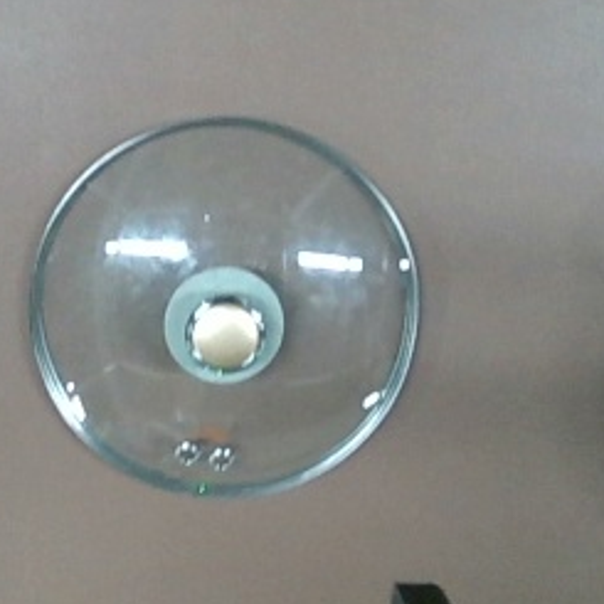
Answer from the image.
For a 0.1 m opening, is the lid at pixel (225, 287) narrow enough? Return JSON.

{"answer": false}

